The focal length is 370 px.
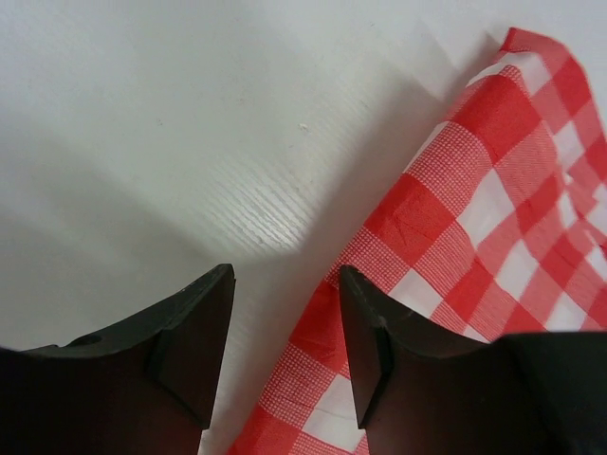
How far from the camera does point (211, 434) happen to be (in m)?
0.16

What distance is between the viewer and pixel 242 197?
160 millimetres

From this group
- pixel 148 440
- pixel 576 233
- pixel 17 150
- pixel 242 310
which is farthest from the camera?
pixel 576 233

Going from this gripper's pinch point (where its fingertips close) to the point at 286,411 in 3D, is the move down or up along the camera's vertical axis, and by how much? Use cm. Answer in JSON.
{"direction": "down", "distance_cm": 5.2}

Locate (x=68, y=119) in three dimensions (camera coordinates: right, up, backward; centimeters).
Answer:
(-8.7, 4.1, -13.4)

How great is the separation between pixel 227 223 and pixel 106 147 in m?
0.05

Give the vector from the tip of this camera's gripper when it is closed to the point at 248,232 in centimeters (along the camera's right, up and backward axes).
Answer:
(-1.9, 1.6, -1.2)

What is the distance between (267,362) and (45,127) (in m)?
0.13

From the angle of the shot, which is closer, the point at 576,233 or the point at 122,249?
the point at 122,249

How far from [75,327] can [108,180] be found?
0.188 feet

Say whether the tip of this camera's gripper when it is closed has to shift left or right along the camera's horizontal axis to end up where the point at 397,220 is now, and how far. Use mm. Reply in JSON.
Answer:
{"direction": "right", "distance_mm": 42}

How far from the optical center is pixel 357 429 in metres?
0.16

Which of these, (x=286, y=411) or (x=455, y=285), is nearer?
(x=286, y=411)

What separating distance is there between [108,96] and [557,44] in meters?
0.21

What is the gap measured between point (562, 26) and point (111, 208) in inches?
10.68

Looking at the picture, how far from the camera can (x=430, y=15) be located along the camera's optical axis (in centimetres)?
18.8

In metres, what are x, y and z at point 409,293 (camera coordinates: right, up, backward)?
(0.043, -0.025, -0.155)

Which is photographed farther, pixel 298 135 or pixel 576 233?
pixel 576 233

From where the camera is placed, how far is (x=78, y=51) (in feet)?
0.44

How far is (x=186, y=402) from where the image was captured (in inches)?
3.53

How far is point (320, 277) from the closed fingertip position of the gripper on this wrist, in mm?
29

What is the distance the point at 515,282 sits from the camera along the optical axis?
0.685ft

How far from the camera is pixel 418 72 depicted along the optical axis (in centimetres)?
18.8

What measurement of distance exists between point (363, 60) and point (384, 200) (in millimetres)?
72

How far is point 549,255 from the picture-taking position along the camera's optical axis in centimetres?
21.7

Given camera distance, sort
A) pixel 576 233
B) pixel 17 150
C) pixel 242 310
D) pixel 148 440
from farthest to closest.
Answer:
pixel 576 233, pixel 242 310, pixel 17 150, pixel 148 440

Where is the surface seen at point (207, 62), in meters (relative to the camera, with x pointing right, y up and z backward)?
(-0.040, 0.070, -0.151)
